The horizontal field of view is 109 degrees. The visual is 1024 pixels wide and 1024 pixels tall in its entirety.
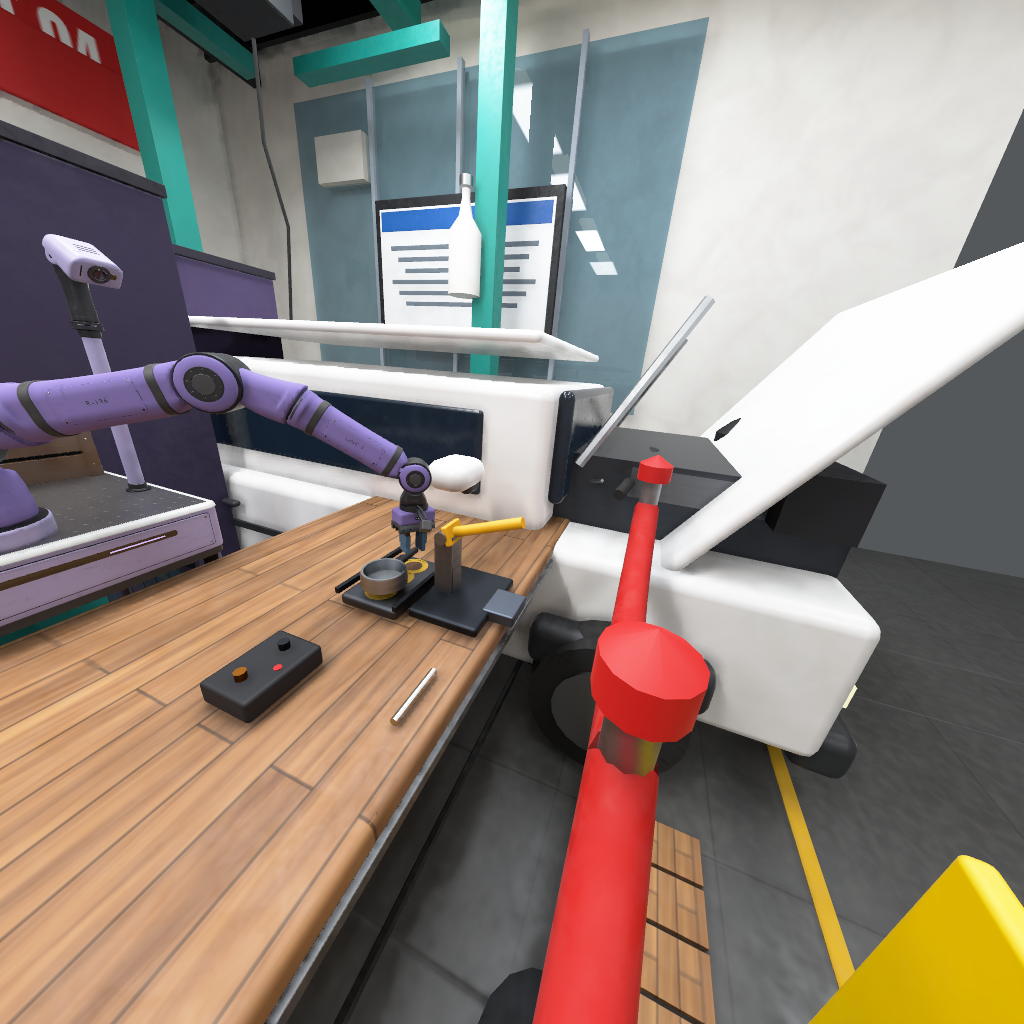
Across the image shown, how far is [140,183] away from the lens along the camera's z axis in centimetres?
129.6

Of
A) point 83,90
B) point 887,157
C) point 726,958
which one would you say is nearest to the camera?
point 726,958

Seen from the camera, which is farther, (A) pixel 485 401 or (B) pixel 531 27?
(B) pixel 531 27

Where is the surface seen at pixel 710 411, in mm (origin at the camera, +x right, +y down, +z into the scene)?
(1703, -862, 3096)

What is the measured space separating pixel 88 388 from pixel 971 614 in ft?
14.651

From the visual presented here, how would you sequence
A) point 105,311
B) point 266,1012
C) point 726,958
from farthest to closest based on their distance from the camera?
point 105,311 → point 726,958 → point 266,1012

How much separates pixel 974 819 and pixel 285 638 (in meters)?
2.285

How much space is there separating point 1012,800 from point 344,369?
302.9 centimetres

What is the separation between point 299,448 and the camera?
5.405ft

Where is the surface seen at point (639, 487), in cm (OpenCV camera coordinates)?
(48.3, -9.3, 136.6)

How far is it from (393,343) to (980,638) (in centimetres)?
397.9

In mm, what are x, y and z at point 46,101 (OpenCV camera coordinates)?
(-3581, -3158, 2777)

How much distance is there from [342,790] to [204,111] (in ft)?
20.592

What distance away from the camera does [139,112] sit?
8.071ft

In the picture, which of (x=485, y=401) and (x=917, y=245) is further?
(x=917, y=245)

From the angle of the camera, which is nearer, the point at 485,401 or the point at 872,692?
the point at 485,401

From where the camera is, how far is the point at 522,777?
1282 mm

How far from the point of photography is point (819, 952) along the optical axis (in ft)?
3.063

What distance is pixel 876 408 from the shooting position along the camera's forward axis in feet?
2.915

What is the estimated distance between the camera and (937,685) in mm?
1852

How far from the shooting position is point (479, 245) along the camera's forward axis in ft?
8.662

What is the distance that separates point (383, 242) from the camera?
11.144ft

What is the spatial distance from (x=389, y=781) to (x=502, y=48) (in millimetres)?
3764
